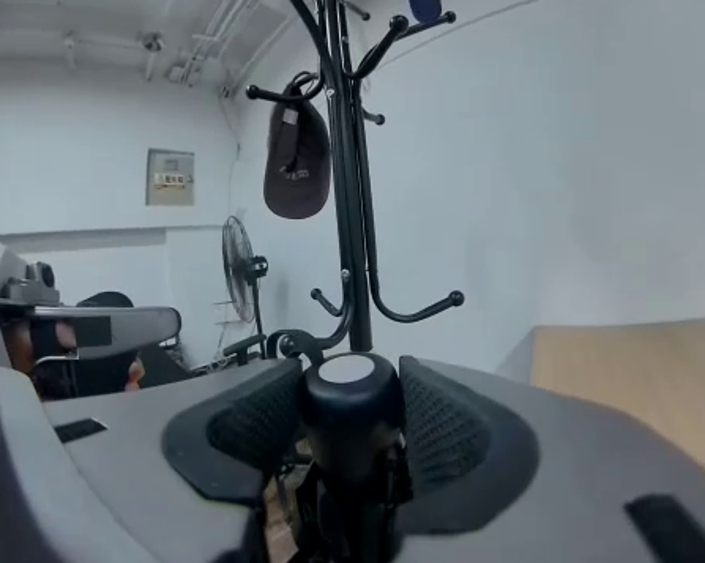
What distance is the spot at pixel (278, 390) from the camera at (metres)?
0.094 m
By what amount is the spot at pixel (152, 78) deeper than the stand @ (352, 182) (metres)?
1.135 m
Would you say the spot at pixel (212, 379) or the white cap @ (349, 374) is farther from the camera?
the white cap @ (349, 374)
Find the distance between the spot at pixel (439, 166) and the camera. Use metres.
0.977 m
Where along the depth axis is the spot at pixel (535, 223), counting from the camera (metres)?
0.783 m
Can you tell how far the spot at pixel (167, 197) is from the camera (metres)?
1.832 m
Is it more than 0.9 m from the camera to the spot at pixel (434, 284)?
yes
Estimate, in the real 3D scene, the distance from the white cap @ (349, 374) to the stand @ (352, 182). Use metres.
0.253 m
